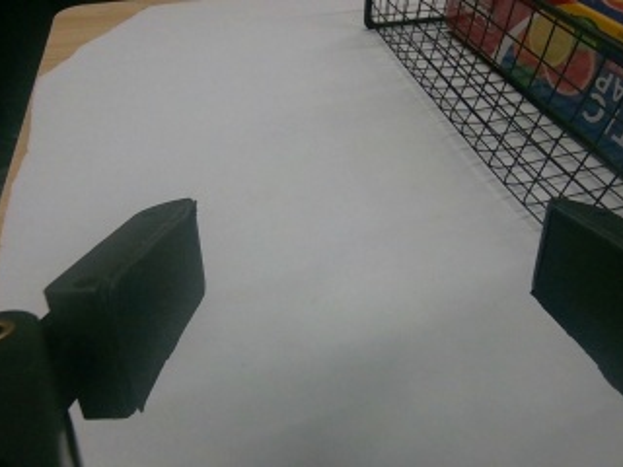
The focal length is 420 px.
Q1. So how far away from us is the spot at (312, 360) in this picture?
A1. About 13.9 centimeters from the camera.

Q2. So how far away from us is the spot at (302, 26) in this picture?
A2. About 32.7 centimeters from the camera.

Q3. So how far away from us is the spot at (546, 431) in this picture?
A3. About 12.0 centimeters from the camera.

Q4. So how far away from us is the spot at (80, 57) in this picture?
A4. About 29.3 centimeters from the camera.

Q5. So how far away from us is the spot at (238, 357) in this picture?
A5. About 14.0 centimeters from the camera.

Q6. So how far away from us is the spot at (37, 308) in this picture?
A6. About 15.6 centimeters from the camera.

